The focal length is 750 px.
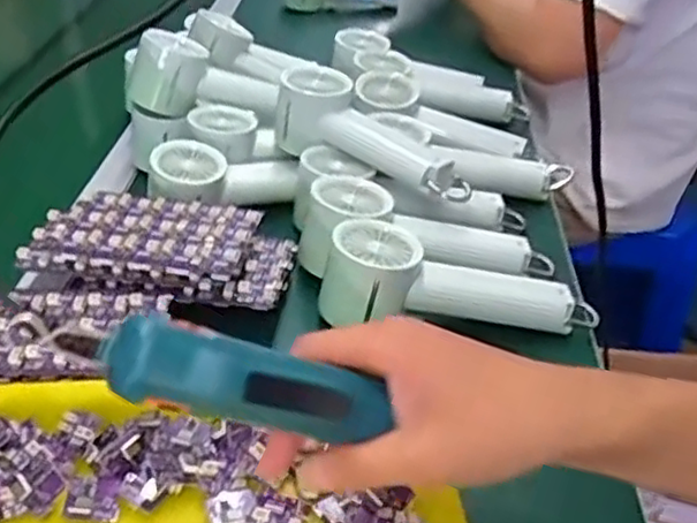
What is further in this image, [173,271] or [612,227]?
[612,227]

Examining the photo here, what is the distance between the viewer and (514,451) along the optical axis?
32.9cm

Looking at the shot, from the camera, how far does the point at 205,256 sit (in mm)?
513

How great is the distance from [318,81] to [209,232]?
19.0 centimetres

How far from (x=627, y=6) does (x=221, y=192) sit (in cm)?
54.4

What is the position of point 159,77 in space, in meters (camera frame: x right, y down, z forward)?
(-0.173, -0.168, 0.674)

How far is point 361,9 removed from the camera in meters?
1.136

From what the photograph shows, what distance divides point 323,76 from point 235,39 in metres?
0.156

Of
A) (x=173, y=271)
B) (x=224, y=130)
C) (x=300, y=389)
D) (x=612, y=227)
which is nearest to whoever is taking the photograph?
(x=300, y=389)

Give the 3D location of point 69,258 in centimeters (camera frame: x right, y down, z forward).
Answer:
(-20.1, -0.2, 52.5)

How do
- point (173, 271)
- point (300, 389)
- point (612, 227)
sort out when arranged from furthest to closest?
point (612, 227), point (173, 271), point (300, 389)

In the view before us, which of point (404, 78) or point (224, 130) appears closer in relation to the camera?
point (224, 130)

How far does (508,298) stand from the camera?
538 mm

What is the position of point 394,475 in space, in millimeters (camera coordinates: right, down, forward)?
(20, 94, 331)

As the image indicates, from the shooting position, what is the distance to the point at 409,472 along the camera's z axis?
0.330 meters

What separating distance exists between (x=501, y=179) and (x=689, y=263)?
985 millimetres

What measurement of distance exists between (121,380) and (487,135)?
532 millimetres

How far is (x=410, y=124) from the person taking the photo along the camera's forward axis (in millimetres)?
669

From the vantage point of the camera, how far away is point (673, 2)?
105.7 centimetres

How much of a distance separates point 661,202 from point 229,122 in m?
0.686

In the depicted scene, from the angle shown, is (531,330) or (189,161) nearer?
(531,330)

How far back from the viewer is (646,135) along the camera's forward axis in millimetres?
1016

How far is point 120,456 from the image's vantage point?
41.7cm
